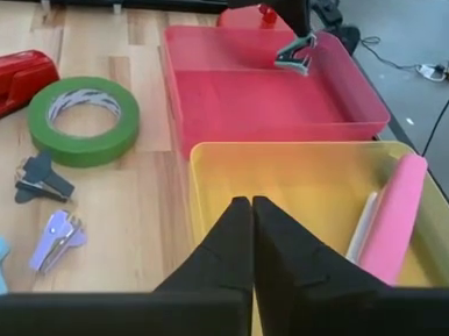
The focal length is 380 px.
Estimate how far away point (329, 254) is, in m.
0.071
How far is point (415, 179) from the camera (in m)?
0.371
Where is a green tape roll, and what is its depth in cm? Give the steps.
Pixel: (77, 151)
Opposite edges: (28, 122), (139, 122)
Size in the image = 139 − 28 = 111 px
Actual size ≈ 11.6 cm
Distance = focal length × actual size ÷ size in the image = 380 × 11.6 ÷ 111 = 39.7 cm
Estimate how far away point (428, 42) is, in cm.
258.1
